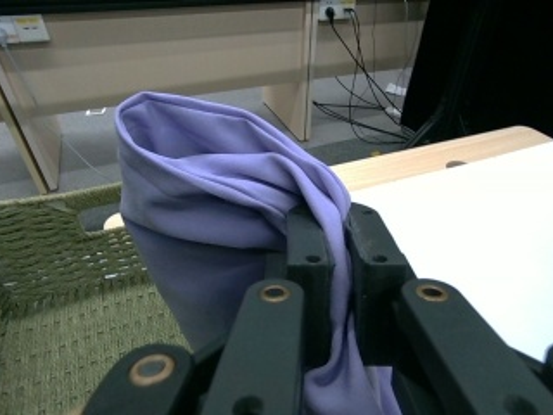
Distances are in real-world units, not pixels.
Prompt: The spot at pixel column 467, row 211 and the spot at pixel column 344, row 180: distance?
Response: I'd say 18.2 cm.

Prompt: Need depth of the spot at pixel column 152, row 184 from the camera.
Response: I'd say 11.7 cm.

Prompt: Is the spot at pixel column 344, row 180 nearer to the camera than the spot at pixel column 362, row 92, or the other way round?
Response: Should be the spot at pixel column 344, row 180.

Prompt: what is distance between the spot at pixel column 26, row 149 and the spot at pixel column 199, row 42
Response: About 79.4 cm.

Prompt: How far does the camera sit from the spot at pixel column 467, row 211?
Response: It's 48.8 cm away.

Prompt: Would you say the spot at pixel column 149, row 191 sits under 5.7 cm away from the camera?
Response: no

